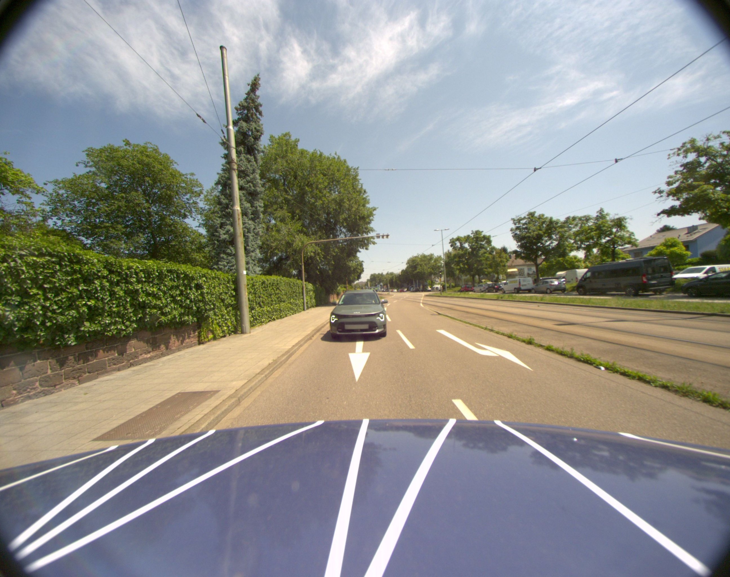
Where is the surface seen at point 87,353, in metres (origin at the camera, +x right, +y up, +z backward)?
(-5.08, -1.13, -4.66)

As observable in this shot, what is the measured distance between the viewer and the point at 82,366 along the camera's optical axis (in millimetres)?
4576

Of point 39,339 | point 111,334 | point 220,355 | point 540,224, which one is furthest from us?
point 540,224

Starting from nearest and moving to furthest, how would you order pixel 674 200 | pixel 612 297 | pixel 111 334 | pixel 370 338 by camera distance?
pixel 111 334 → pixel 370 338 → pixel 674 200 → pixel 612 297

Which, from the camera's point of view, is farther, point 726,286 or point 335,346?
point 726,286

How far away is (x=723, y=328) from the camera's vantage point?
761cm

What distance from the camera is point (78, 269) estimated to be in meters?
4.29

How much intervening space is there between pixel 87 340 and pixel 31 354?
67 cm

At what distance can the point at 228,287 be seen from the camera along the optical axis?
926 cm

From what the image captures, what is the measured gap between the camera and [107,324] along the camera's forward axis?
4870 mm

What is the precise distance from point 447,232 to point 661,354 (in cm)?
3608

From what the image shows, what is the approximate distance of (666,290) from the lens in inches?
672

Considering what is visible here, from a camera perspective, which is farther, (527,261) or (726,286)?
(527,261)

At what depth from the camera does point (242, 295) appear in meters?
9.38

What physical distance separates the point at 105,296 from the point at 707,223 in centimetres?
2843

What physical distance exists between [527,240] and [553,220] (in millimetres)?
3496

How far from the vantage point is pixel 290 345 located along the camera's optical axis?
7.73m

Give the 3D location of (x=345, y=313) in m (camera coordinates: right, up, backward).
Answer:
(-0.65, -0.69, -7.99)

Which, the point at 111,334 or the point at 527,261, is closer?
the point at 111,334

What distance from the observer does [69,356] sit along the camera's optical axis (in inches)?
171

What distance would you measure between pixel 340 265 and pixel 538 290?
72.4 feet

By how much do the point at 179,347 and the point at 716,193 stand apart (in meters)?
27.7

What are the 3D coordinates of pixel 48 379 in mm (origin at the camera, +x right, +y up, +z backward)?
(-5040, -1393, -4062)
